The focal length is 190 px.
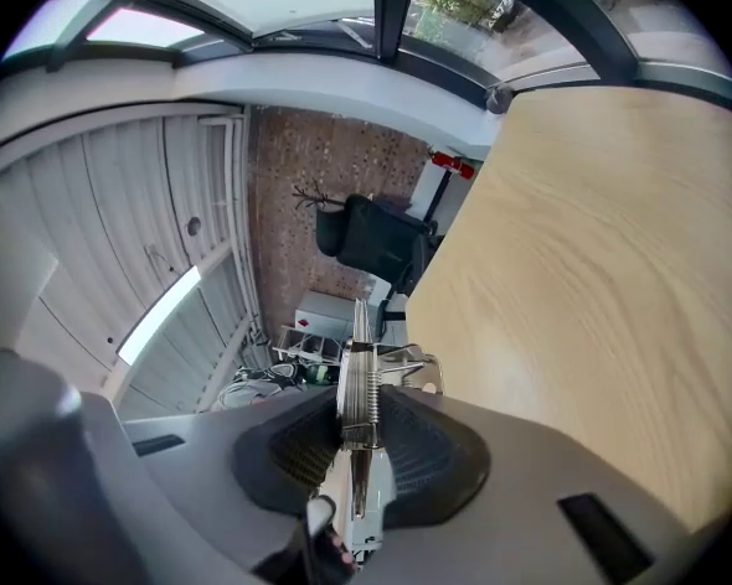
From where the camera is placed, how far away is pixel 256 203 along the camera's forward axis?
2364 mm

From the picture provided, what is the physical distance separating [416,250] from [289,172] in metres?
2.279

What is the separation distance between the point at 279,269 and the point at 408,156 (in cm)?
263.1

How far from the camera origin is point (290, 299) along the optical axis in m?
3.565

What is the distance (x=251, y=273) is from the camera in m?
3.016

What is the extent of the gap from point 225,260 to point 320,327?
6.557 feet

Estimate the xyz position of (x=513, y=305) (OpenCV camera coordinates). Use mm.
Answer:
(193, 17, 211)

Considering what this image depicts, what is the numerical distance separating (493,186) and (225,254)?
10.639ft

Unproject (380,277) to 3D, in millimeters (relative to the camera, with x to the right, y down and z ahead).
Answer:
(95, -103, 1240)

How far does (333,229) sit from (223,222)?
8.446ft

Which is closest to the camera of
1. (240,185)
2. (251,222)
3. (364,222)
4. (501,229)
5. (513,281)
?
(513,281)

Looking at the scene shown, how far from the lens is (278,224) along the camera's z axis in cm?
257.8

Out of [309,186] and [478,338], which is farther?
[309,186]

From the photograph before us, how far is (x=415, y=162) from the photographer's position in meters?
1.976

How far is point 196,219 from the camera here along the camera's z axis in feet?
4.722

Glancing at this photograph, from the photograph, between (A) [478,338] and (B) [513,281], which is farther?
(A) [478,338]

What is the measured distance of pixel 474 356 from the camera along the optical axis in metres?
0.259

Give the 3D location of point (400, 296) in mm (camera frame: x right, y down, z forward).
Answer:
(538, 69, 2935)

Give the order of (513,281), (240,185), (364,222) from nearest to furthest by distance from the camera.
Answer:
(513,281), (364,222), (240,185)

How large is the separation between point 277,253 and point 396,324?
7.291ft

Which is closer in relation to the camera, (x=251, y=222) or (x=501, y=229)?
(x=501, y=229)

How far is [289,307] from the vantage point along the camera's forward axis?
3.738m

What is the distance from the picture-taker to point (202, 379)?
2.459m
